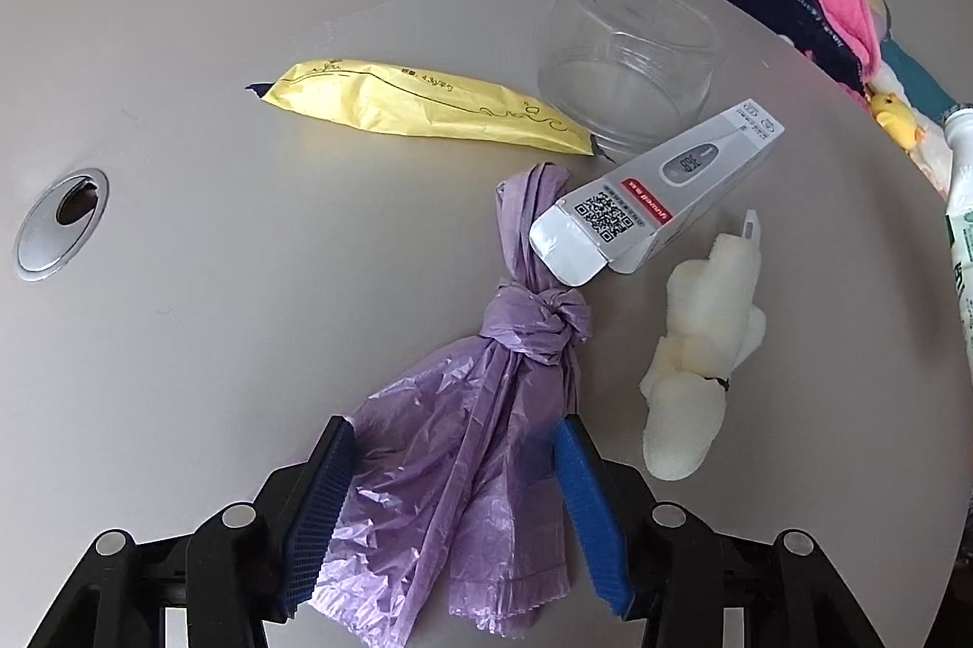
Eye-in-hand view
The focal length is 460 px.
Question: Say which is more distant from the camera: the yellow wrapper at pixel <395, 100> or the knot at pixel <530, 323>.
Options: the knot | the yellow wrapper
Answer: the yellow wrapper

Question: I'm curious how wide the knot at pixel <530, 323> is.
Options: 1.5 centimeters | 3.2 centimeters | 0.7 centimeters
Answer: 3.2 centimeters

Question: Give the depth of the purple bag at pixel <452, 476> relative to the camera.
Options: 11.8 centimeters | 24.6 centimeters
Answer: 11.8 centimeters

